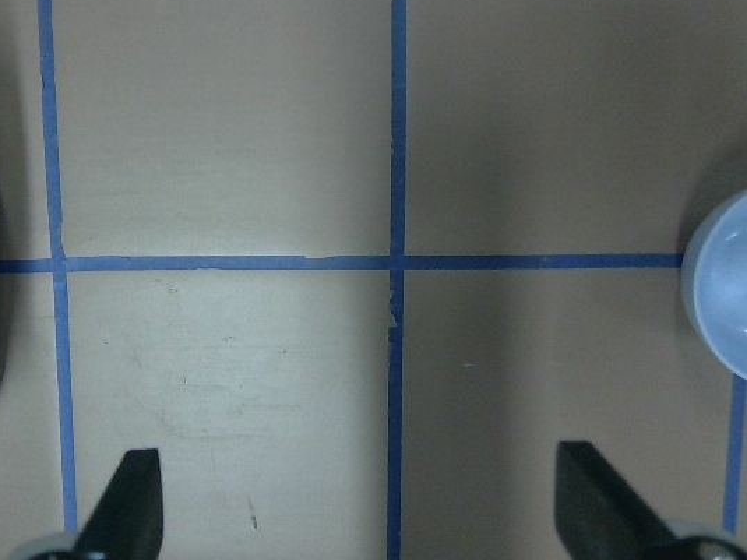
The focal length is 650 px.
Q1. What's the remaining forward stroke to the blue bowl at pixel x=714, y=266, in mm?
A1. 281 mm

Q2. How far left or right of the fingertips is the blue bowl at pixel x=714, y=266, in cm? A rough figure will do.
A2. 26 cm to the right

